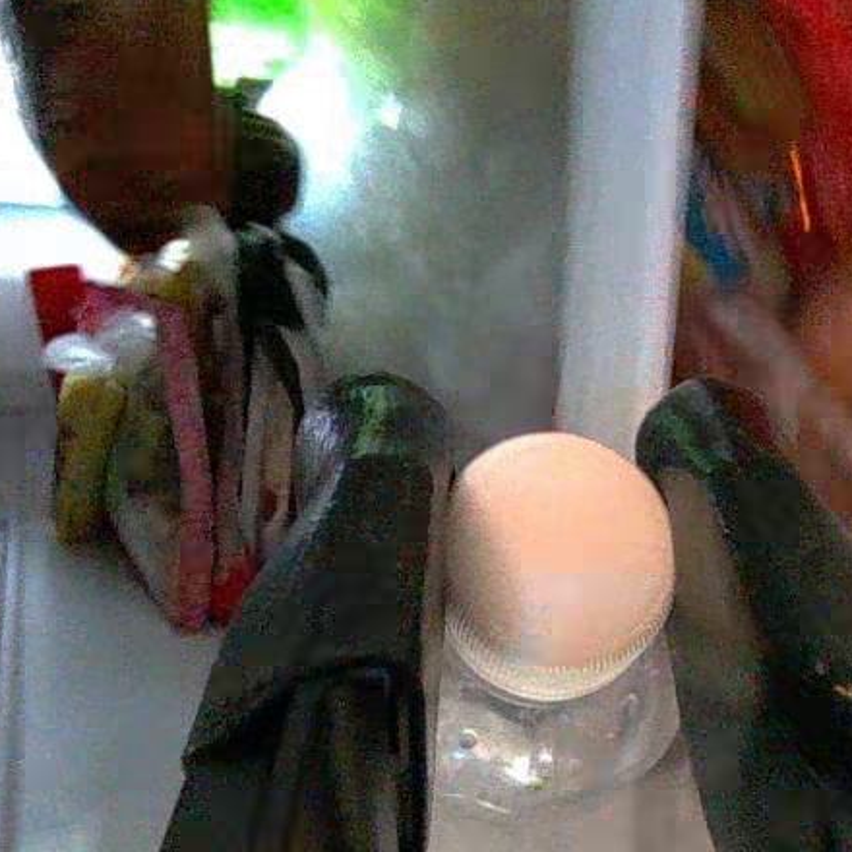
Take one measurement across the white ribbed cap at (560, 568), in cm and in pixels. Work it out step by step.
Real size: about 2.8 cm
Opposite edges: (560, 434), (560, 699)
Apparent size = 699 - 434 = 265 px
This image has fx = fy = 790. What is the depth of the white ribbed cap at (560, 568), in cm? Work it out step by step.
Depth = focal length * real size / apparent size = 790 * 2.8 / 265 = 8.3 cm
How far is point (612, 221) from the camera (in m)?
0.20
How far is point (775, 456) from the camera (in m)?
0.08
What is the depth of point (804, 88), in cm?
27.7
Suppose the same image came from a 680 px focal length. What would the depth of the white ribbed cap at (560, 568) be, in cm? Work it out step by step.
Depth = focal length * real size / apparent size = 680 * 2.8 / 265 = 7.2 cm
